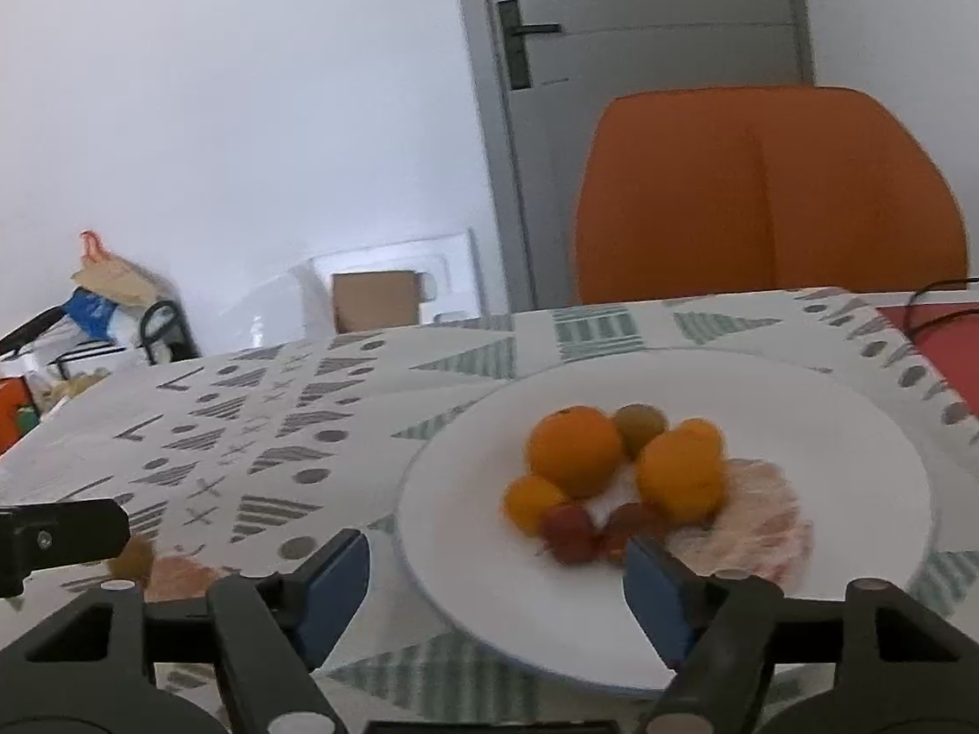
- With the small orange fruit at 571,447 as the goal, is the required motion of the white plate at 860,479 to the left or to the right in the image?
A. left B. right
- A
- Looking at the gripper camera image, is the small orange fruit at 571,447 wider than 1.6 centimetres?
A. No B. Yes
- B
